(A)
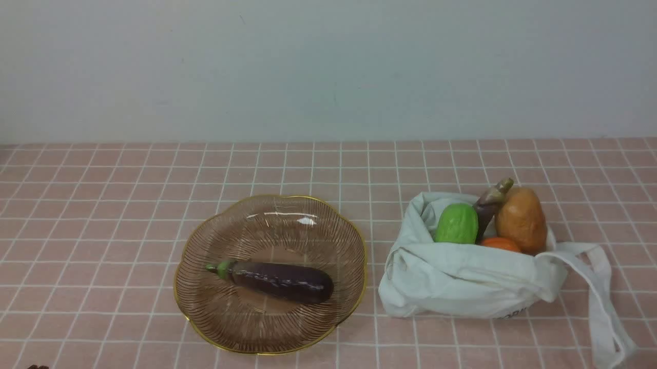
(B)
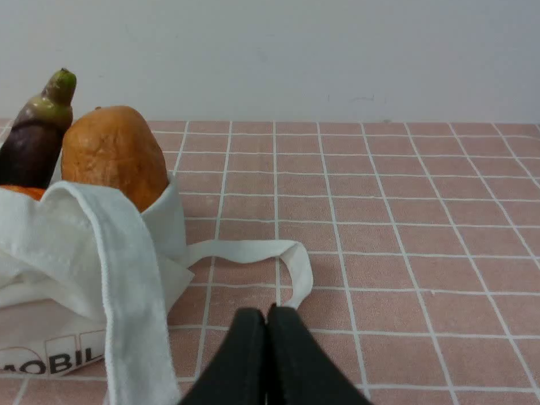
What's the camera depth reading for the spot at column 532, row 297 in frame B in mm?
370

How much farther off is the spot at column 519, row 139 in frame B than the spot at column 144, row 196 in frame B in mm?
270

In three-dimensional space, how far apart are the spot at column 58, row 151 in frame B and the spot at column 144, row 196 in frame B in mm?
68

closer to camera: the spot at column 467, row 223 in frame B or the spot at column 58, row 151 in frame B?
spot at column 58, row 151 in frame B

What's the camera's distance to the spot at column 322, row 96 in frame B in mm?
574

